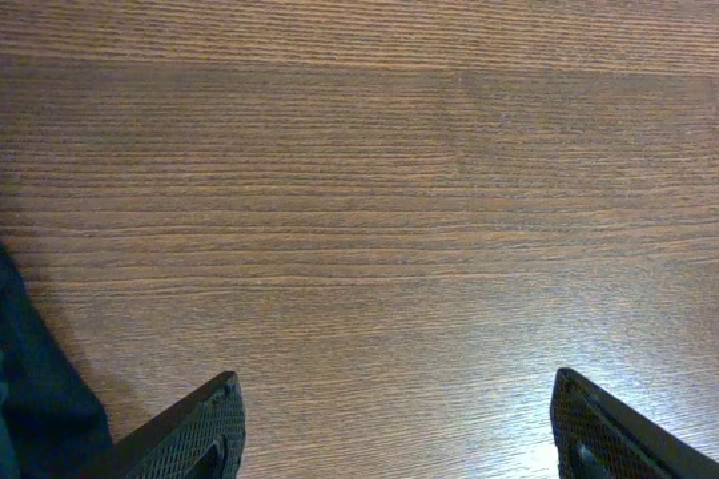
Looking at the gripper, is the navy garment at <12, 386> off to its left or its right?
left
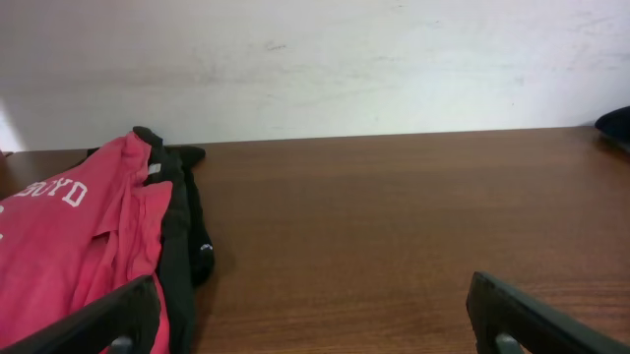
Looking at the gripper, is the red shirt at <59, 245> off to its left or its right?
left
